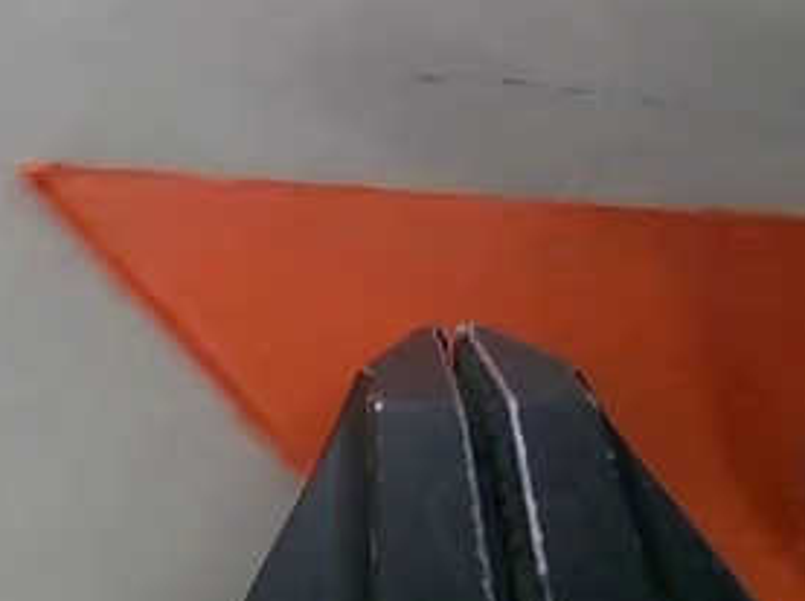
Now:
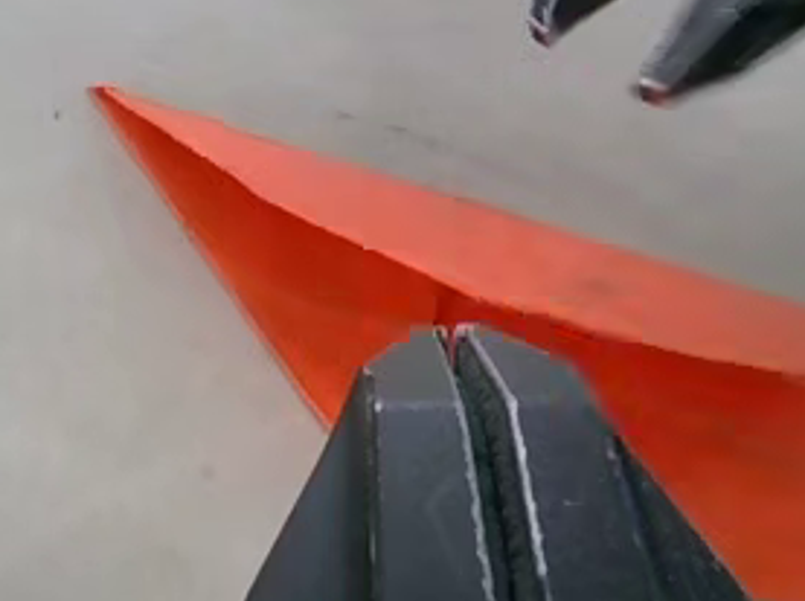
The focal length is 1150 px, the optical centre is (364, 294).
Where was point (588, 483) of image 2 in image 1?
on the gripper
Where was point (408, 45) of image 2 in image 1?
out of view
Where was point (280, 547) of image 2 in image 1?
on the gripper
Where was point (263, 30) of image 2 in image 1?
out of view
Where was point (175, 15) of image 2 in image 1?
out of view
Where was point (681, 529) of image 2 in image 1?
on the gripper
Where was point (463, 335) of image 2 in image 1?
on the gripper
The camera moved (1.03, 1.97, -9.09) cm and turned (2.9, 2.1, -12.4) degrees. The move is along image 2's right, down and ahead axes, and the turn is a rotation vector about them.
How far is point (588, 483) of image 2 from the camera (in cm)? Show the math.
Same point in image 1: it moves with the camera, so can't triangulate
Depth by eye ≈ 6.9 cm
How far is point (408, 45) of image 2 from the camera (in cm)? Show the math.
Same point in image 1: out of view, so can't triangulate
Depth by eye ≈ 26.0 cm
